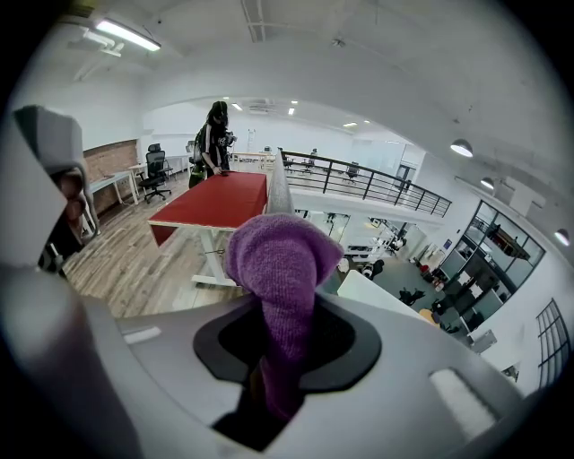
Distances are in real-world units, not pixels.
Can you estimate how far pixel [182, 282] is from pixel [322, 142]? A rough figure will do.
Approx. 8.4 meters.
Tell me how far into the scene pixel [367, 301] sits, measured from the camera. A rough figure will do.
Approx. 1.8 meters.
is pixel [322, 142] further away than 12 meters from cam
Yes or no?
No.
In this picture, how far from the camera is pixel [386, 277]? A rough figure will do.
Approx. 4.3 meters.
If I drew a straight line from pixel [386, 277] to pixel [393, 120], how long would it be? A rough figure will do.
Approx. 5.1 meters.
